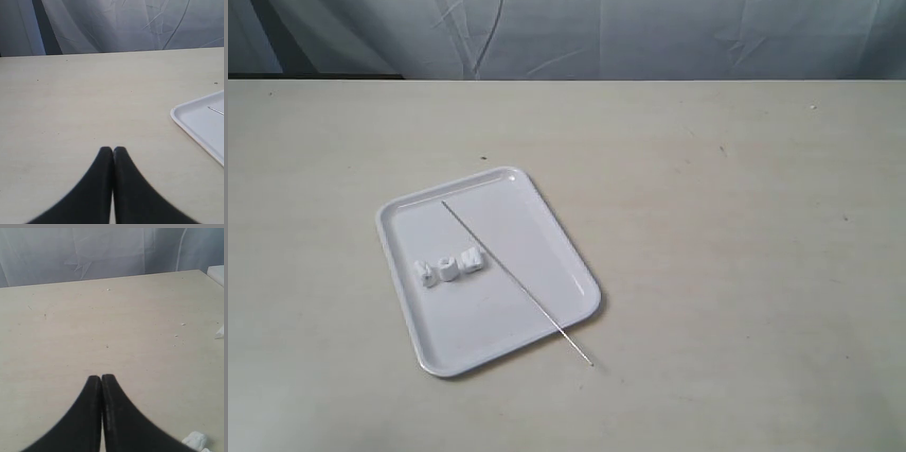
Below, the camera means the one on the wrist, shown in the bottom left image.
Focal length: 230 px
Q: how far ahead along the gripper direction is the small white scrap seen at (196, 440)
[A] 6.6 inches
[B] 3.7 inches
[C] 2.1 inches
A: B
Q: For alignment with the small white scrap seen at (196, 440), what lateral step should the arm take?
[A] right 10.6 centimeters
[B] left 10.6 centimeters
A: A
